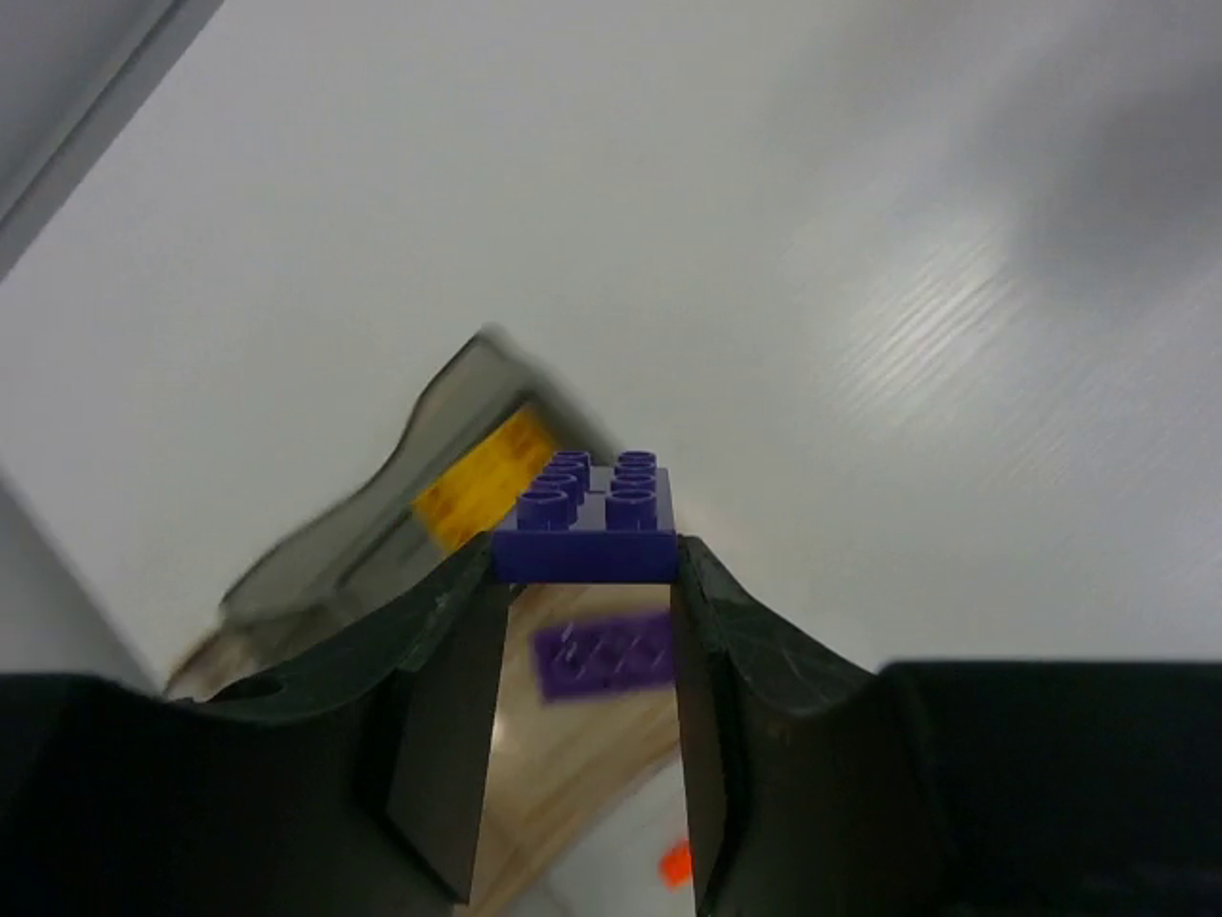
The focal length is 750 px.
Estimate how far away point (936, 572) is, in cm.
29.9
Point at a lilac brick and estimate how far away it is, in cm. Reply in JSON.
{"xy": [613, 654], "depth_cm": 30.3}
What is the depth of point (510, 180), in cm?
34.4
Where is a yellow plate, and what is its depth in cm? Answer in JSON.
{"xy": [472, 495], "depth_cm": 32.0}
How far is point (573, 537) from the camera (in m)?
0.127
